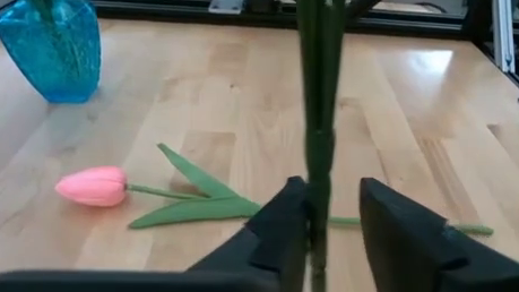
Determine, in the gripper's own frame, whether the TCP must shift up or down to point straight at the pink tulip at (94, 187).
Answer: down
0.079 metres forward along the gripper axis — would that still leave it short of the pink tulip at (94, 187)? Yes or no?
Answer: Yes.
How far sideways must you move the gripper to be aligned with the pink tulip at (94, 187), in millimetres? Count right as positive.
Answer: -161
